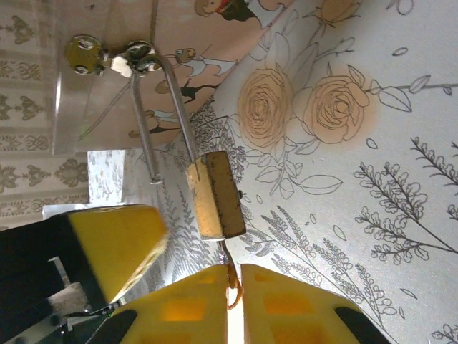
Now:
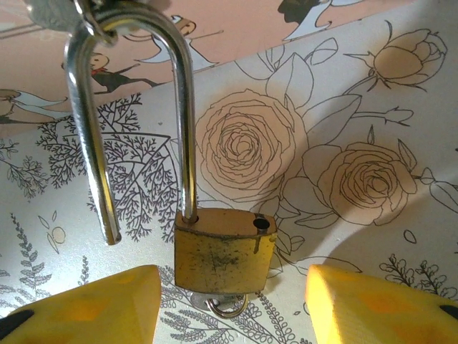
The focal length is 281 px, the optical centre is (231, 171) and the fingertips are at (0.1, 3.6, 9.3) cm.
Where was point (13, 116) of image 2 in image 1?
[162, 126]
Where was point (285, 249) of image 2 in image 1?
[292, 174]
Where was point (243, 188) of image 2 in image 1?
[264, 136]
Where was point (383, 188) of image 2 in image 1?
[344, 109]
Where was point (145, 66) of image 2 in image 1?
[194, 78]
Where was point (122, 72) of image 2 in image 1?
[187, 86]
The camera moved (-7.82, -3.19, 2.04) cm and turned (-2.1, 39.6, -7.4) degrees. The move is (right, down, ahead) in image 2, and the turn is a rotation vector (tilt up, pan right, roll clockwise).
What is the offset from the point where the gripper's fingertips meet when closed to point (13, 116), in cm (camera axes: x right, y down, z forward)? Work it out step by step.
Same point in image 1: (162, 126)
Lens distortion: small
With the camera's turn undone = (162, 126) rotated by (2.1, -39.6, 7.4) degrees = (-134, 52)
Disparity in x = -134 - 13 = -147 px
Pixels from centre = -134 - 231 = -365 px
Depth = (focal length × move right - pixels from centre × move ahead) / disparity = (281 × (-7.82) - (-365) × 2.04) / (-147) = (-2197.42 - (-744.6)) / (-147) = -1452.82 / (-147) = 9.9 cm
Right of the camera = (x - centre x) × depth / focal length = (13 - 231) × 9.9 / 281 = -7.7 cm
Down from the camera = (y - centre y) × depth / focal length = (116 - 171) × 9.9 / 281 = -1.9 cm
Offset = (right, down, depth) - fingertips = (-7.7, -1.9, 9.9) - (0.1, 3.6, 9.3) = (-7.8, -5.5, 0.6) cm
If I closed now, would that point be between the fingertips? no
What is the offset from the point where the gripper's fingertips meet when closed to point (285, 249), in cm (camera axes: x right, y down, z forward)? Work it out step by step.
Same point in image 1: (292, 174)
Lens distortion: small
With the camera's turn undone = (292, 174) rotated by (2.1, -39.6, 7.4) degrees = (86, 158)
Disparity in x = 86 - 285 = -199 px
Pixels from centre = 86 - 231 = -145 px
Depth = (focal length × move right - pixels from centre × move ahead) / disparity = (281 × (-7.82) - (-145) × 2.04) / (-199) = (-2197.42 - (-295.8)) / (-199) = -1901.62 / (-199) = 9.6 cm
Right of the camera = (x - centre x) × depth / focal length = (285 - 231) × 9.6 / 281 = 1.8 cm
Down from the camera = (y - centre y) × depth / focal length = (249 - 171) × 9.6 / 281 = 2.7 cm
Offset = (right, down, depth) - fingertips = (1.8, 2.7, 9.6) - (0.1, 3.6, 9.3) = (1.7, -0.9, 0.3) cm
If I closed now, would that point be between the fingertips? maybe
